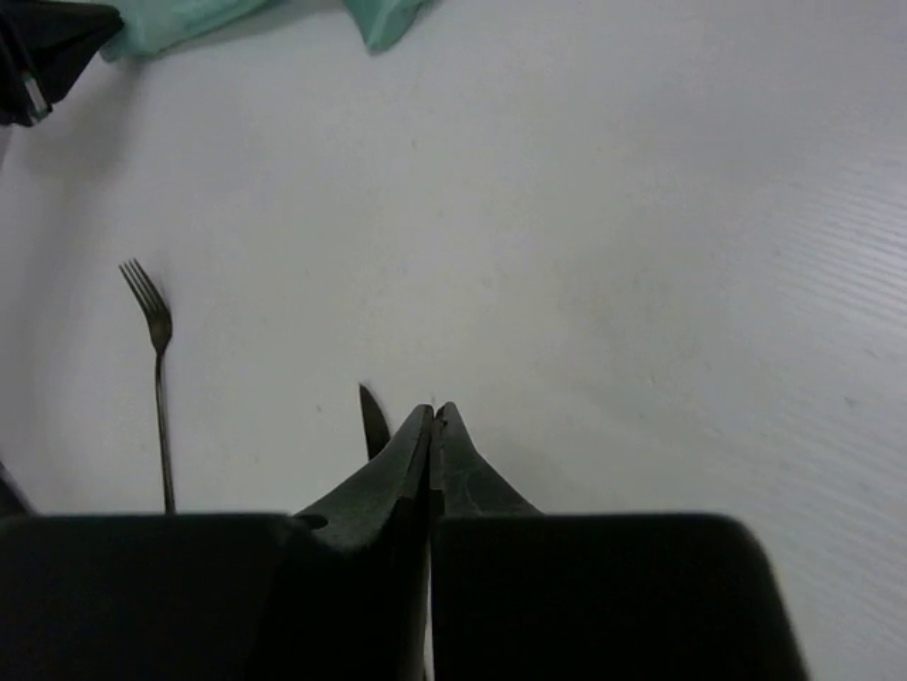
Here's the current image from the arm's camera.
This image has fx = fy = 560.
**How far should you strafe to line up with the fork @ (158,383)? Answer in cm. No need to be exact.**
Left: 19 centimetres

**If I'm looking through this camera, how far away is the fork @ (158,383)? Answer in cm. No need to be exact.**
Approximately 37 centimetres

